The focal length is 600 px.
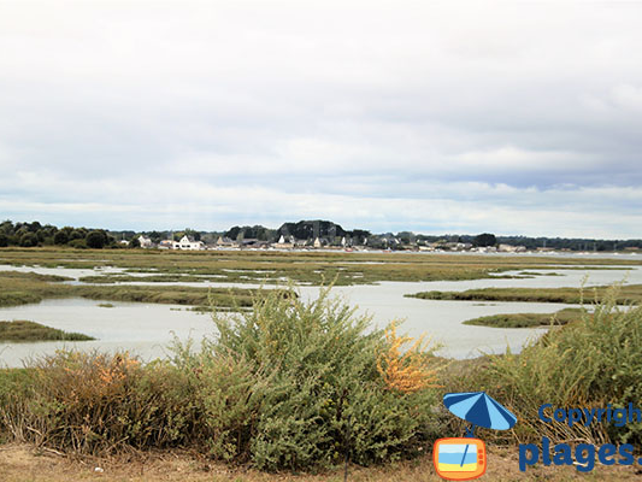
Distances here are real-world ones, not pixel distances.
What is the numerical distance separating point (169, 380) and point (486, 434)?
4.06 meters

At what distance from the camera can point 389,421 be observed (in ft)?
21.9

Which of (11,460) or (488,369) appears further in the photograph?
(488,369)

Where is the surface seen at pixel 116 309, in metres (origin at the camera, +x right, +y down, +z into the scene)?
(-12.07, 4.02, 35.06)

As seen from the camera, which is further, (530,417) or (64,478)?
(530,417)

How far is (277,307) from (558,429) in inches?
150

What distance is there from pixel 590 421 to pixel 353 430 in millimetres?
3027

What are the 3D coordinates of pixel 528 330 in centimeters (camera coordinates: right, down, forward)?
(1028, 446, 2959)

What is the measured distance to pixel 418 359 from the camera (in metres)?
7.16

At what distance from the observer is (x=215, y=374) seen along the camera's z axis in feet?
21.4

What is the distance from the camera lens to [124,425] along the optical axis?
22.6 feet

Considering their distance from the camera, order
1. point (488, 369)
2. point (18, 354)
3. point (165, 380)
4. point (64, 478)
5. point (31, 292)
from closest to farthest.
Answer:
point (64, 478)
point (165, 380)
point (488, 369)
point (18, 354)
point (31, 292)

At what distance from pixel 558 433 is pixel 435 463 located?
3.06 m

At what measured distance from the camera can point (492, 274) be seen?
76.6 m

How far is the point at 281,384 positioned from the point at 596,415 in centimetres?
405

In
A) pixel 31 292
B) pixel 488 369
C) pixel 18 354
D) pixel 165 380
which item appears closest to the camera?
pixel 165 380

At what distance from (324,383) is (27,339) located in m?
20.4

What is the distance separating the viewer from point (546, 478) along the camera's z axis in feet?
21.0

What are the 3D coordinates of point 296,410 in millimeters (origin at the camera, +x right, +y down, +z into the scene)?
(-264, 1857, 6526)

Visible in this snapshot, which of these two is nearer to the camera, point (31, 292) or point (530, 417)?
point (530, 417)

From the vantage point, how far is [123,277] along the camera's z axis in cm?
5401

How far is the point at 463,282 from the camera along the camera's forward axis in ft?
203

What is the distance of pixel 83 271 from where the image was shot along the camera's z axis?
2458 inches
